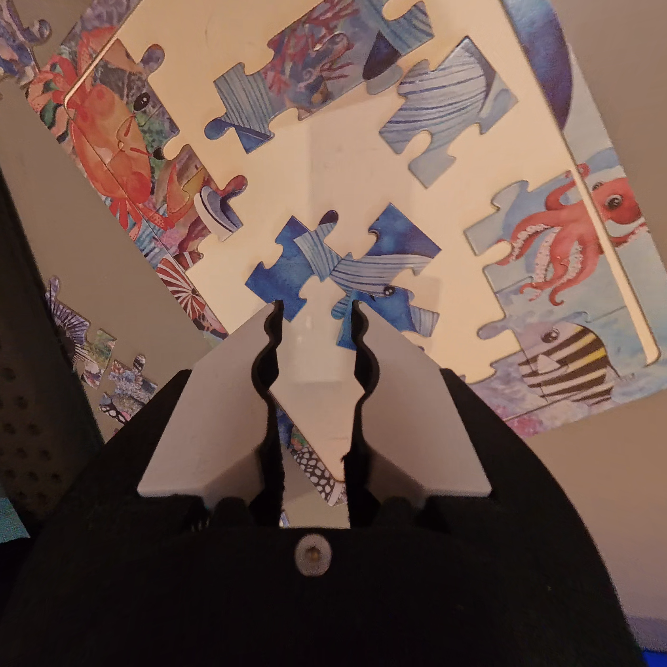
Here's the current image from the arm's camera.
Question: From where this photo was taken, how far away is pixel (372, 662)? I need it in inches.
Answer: Approx. 1.6 inches.

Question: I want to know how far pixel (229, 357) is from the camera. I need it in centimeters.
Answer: Approx. 9.5 centimeters.

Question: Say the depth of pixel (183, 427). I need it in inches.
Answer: Approx. 2.9 inches.

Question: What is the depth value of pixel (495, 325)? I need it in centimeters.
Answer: Approx. 16.9 centimeters.

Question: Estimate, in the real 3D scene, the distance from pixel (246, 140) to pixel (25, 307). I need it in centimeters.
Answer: Approx. 17.4 centimeters.

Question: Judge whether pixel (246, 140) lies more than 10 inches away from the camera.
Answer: No.

